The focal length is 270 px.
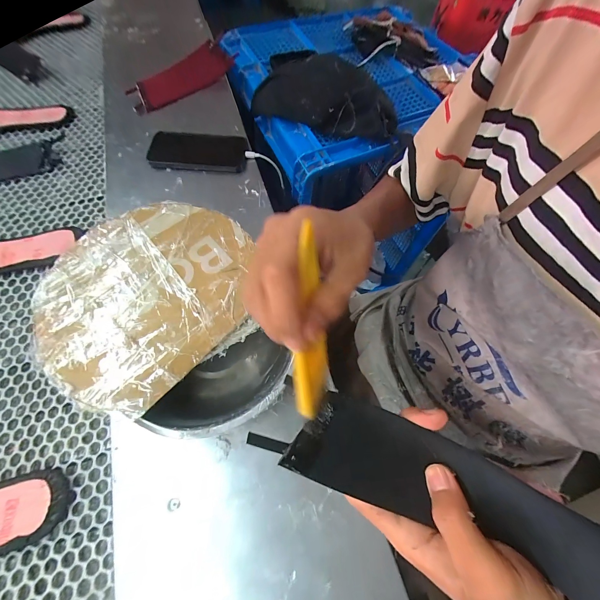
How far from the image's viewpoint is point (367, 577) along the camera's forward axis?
0.793 ft

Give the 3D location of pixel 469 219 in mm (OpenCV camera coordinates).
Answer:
(177, -84, 282)

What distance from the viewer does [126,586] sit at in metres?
0.240

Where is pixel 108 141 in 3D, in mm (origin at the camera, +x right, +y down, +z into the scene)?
(-334, -278, 473)

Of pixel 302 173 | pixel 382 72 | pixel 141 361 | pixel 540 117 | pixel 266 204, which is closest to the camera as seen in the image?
pixel 540 117

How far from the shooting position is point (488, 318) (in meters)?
0.256

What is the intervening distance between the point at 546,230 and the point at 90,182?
0.608 metres

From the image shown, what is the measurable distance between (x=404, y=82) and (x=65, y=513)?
917 mm

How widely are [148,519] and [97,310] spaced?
0.685 feet

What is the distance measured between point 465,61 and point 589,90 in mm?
674

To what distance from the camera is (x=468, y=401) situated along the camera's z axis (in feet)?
1.117

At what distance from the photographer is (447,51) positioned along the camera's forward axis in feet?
2.130

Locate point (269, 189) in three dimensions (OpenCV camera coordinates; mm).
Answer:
(-58, -209, 512)

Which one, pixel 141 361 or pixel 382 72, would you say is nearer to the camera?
pixel 141 361

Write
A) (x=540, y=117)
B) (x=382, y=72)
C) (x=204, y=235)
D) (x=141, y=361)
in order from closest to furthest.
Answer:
1. (x=540, y=117)
2. (x=141, y=361)
3. (x=204, y=235)
4. (x=382, y=72)

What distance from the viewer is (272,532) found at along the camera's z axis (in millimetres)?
258

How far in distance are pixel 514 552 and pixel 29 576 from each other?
16.14 inches

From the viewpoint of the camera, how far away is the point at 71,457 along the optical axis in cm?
29.9

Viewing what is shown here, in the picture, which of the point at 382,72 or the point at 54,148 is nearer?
the point at 54,148

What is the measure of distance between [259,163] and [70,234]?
0.314m

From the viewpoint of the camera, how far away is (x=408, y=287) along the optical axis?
472 millimetres

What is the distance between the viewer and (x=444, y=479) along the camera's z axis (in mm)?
174

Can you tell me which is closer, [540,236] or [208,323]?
[540,236]
